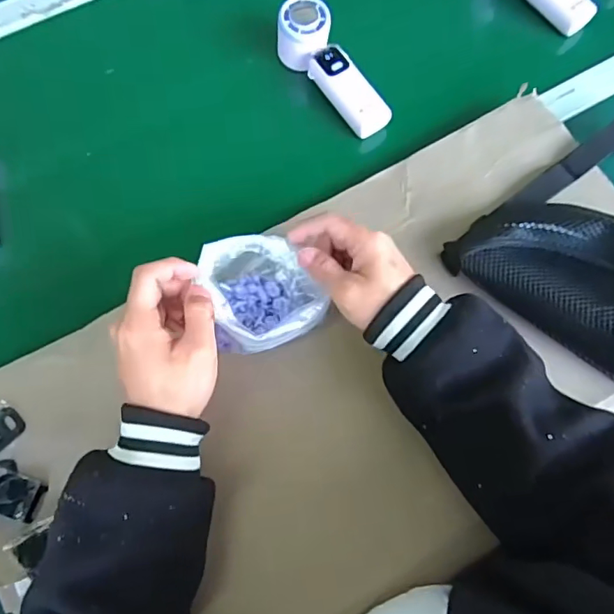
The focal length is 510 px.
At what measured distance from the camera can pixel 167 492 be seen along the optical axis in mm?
358

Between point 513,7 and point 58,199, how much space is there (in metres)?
0.622

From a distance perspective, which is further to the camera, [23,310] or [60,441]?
[23,310]

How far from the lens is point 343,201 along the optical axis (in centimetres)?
50.8

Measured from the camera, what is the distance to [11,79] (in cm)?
58.3

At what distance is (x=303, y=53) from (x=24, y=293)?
17.09 inches

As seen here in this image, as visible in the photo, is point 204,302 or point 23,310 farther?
point 23,310

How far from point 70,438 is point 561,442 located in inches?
15.63

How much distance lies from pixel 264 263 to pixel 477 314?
0.175 meters

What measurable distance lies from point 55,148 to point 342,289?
0.459 meters

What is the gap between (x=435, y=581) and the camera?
0.403 meters

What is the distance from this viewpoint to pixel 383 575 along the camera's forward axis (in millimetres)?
410

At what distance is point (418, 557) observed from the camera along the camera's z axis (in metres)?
0.407

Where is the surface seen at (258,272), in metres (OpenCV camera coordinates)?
(-0.044, -0.031, 0.459)

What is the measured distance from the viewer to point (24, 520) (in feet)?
1.317

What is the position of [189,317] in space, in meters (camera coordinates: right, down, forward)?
(-0.085, 0.007, 0.366)

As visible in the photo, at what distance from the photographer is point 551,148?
0.523 m

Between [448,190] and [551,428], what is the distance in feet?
0.828

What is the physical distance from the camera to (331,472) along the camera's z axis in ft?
1.426

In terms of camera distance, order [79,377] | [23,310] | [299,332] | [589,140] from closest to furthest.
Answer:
[299,332] < [79,377] < [589,140] < [23,310]

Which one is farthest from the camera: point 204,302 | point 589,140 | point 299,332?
point 589,140

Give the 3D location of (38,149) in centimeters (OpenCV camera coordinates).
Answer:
(-33.3, -19.5, 62.4)

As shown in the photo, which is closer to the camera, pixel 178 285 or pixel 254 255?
pixel 178 285
